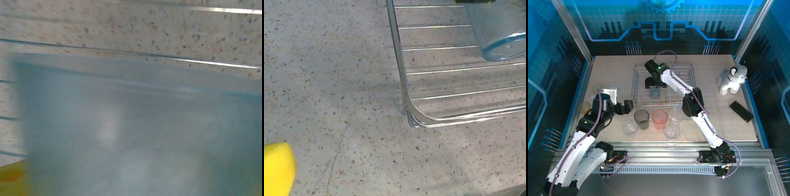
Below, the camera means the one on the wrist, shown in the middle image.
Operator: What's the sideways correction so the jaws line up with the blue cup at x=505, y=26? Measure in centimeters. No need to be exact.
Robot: 7 centimeters right
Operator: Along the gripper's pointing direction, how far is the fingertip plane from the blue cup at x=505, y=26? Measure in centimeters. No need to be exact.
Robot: 19 centimeters
